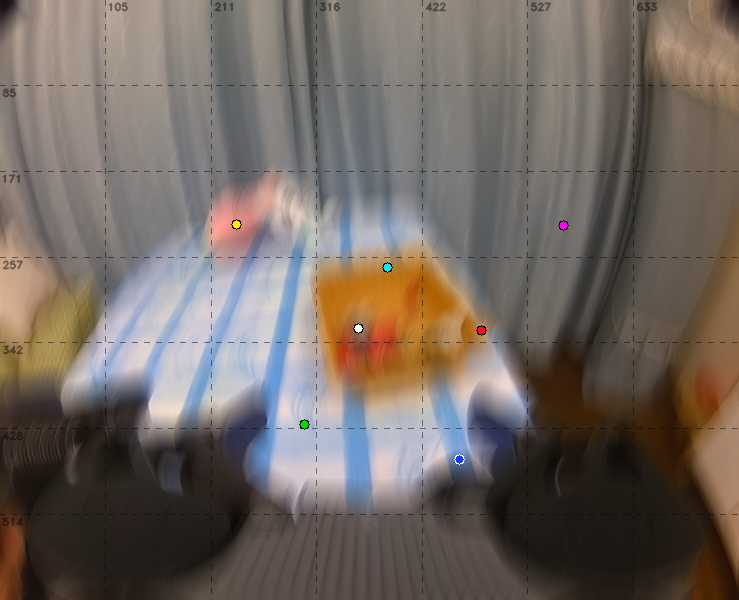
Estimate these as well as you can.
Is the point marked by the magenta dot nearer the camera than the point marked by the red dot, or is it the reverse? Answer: The point marked by the red dot
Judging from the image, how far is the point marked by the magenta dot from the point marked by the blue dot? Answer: 106.0 cm
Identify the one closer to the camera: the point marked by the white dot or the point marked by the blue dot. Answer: The point marked by the blue dot
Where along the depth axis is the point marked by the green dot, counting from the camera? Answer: 41.1 cm
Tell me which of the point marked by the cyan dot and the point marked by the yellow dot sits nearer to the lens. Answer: The point marked by the cyan dot
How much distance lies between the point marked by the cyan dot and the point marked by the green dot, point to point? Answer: 32.0 cm
